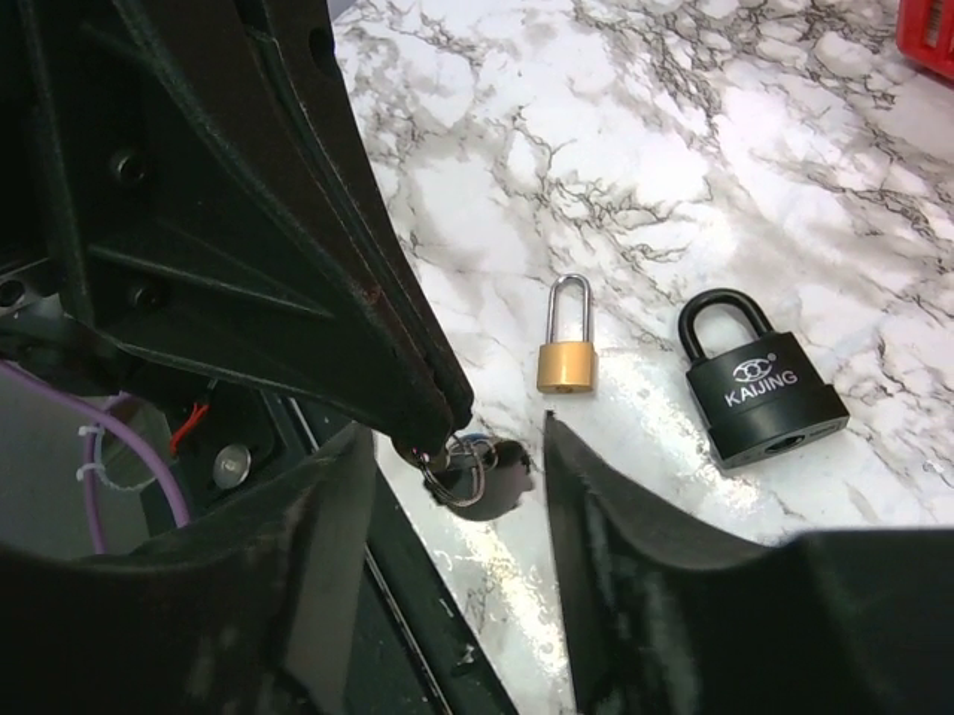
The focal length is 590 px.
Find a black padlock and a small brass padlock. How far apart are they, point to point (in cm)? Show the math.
Black padlock: at (760, 391), depth ≈ 26.2 cm
Small brass padlock: at (567, 365), depth ≈ 31.4 cm
Difference across the image ≈ 8.0 cm
Depth difference = 31.4 - 26.2 = 5.2 cm
Distance = sqrt(difference across the image^2 + depth difference^2) = sqrt(8.0^2 + 5.2^2) = 9.5 cm
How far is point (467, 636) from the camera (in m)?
0.295
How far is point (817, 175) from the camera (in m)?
0.318
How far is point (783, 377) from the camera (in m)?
0.261
